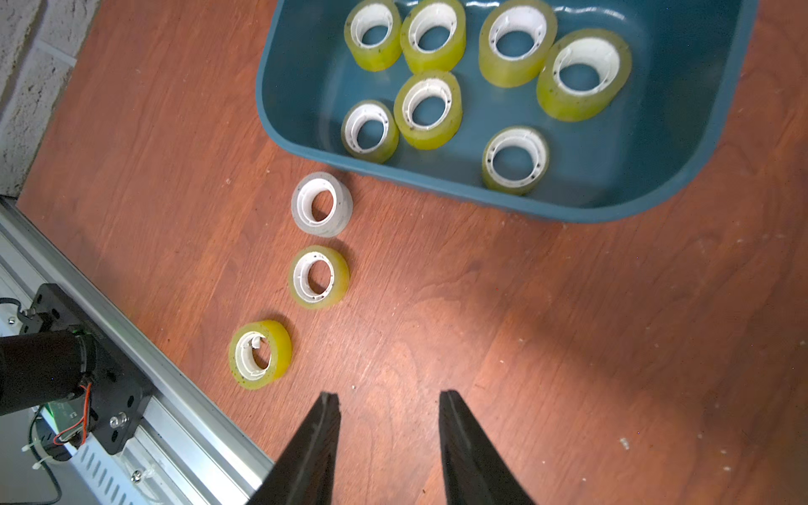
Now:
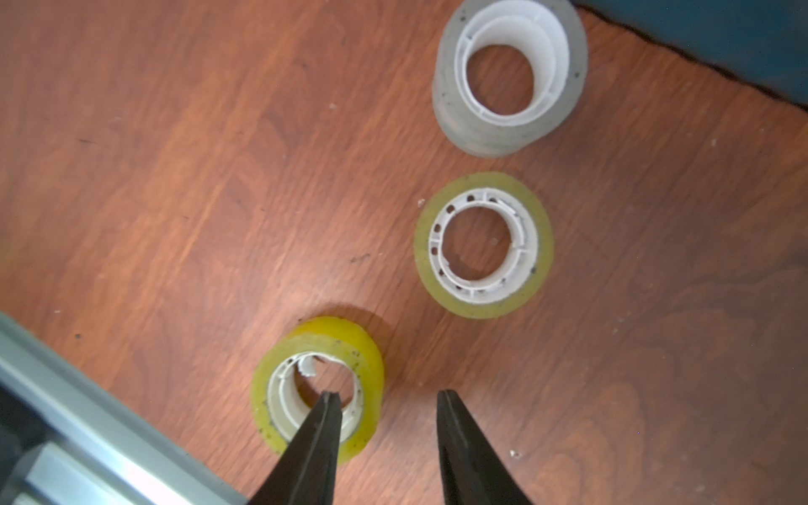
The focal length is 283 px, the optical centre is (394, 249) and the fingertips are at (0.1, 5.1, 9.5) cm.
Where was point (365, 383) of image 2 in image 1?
[278, 348]
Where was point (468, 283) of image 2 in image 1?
[318, 294]
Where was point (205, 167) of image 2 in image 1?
[219, 257]
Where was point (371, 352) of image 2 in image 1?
[280, 334]
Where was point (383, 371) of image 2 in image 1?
[290, 345]
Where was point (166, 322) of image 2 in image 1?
[202, 330]
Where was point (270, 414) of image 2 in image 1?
[235, 364]
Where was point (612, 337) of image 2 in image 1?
[392, 317]
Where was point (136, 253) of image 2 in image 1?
[193, 298]
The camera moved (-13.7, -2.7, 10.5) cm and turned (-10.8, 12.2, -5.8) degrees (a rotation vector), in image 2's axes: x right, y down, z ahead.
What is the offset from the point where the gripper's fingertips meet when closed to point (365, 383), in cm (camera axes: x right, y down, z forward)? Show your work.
In image 1: (278, 348)
Lens distortion: small
Without the rotation = (278, 348) rotated by (10.8, -12.2, 5.8) degrees = (199, 283)
Parallax in x = 199 - 365 = -166 px
Pixels from centre = 199 - 394 = -195 px
Depth = (focal length · move right - pixels from centre · move ahead) / parallax = (283 · (-13.7) - (-195) · 10.5) / (-166) = (-3877.1 - (-2047.5)) / (-166) = -1829.6 / (-166) = 11.0 cm
Right of the camera ≈ -1.1 cm
Down from the camera ≈ 4.8 cm
Offset = (right, down, depth) - fingertips = (-1.1, 4.8, 11.0) - (0.1, 5.1, 9.5) = (-1.2, -0.3, 1.5) cm
Between the fingers? maybe
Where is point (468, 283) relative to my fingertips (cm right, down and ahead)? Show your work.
In image 1: (318, 294)
Lens distortion: small
Without the rotation = (318, 294) rotated by (10.8, -12.2, 5.8) degrees = (248, 230)
Parallax in x = 248 - 468 = -220 px
Pixels from centre = 248 - 394 = -146 px
Depth = (focal length · move right - pixels from centre · move ahead) / parallax = (283 · (-13.7) - (-146) · 10.5) / (-220) = (-3877.1 - (-1533)) / (-220) = -2344.1 / (-220) = 10.7 cm
Right of the camera = (x - centre x) · depth / focal length = (468 - 394) · 10.7 / 283 = 2.8 cm
Down from the camera = (y - centre y) · depth / focal length = (283 - 249) · 10.7 / 283 = 1.3 cm
Offset = (right, down, depth) - fingertips = (2.8, 1.3, 10.7) - (0.1, 5.1, 9.5) = (2.7, -3.8, 1.2) cm
Between the fingers? no
